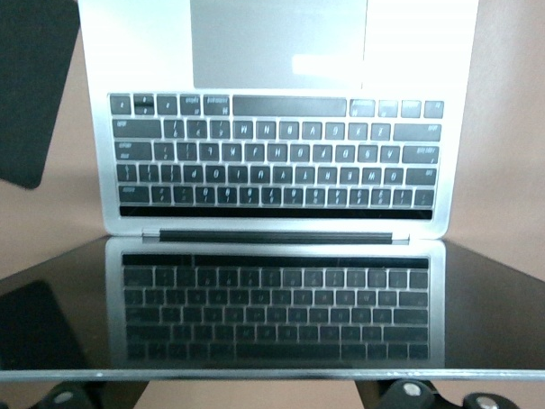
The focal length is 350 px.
Operator: The black screen located at x=272, y=313 is how far from the camera (cm)?
Robot: 17.9
Operator: distance between the black screen located at x=272, y=313 and the keyboard located at x=272, y=160 (cm)?
Robot: 14.5
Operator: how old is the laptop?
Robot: Can't tell the laptop's age from a photo.
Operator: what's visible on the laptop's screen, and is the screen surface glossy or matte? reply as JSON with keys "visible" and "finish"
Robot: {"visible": "reflection of the keyboard", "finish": "glossy"}
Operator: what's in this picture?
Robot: An open silver laptop seen upside down on a tan surface, with its keyboard reflected in the dark glossy screen and a black flat item at the upper left.
